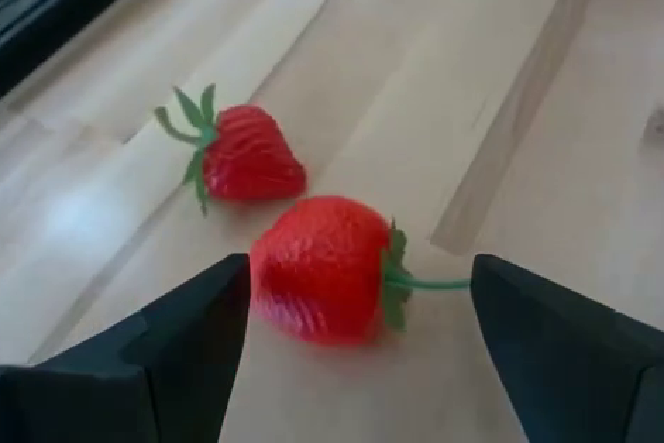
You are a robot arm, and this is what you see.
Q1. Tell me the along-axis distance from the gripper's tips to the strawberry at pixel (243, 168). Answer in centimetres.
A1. 4.3

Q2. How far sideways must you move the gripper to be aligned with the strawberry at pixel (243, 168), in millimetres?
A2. left by 35

